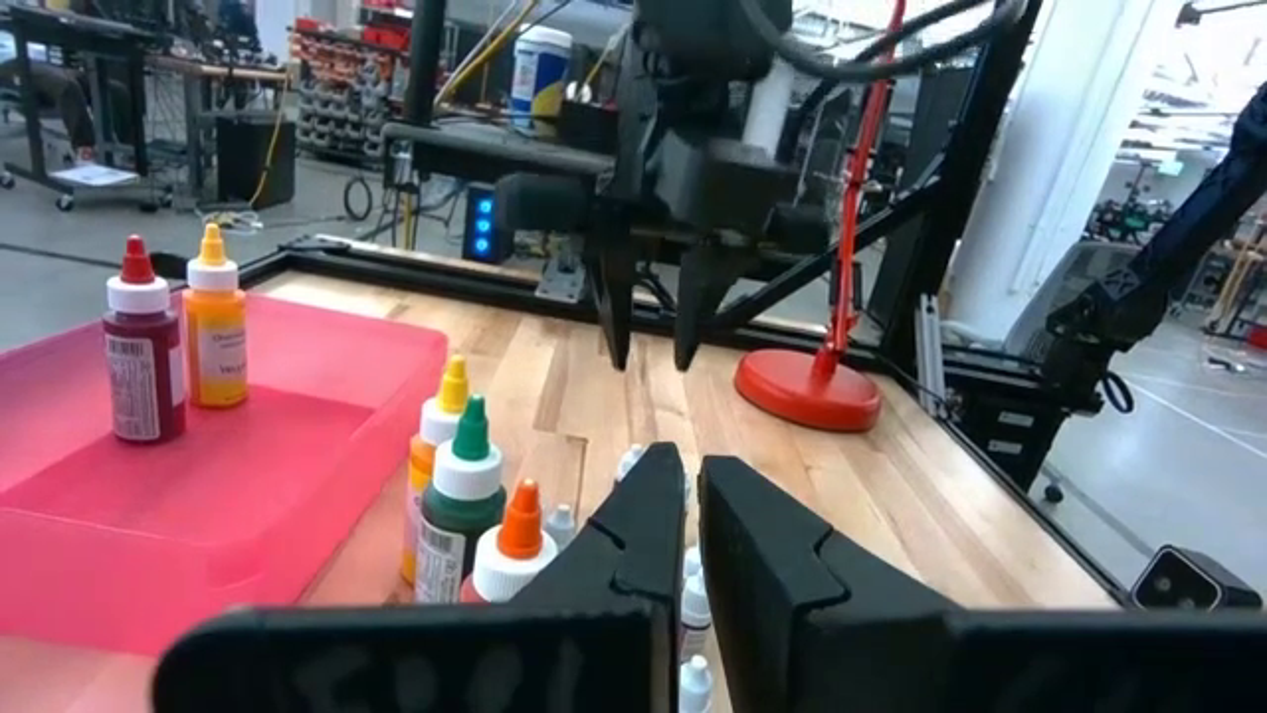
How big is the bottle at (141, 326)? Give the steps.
Actual size ≈ 12.7 cm
Edges: (132, 236), (153, 443)
Size in pixels = √((153 - 132)² + (443 - 236)²) = 208 px
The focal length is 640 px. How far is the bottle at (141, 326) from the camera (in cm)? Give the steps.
Distance = focal length × actual size / size in pixels = 640 × 12.7 / 208 = 39.1 cm
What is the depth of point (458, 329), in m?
0.648
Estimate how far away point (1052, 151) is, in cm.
333.6
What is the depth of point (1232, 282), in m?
4.289
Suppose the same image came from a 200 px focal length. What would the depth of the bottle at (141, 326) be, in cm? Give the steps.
Distance = focal length × actual size / size in pixels = 200 × 12.7 / 208 = 12.2 cm
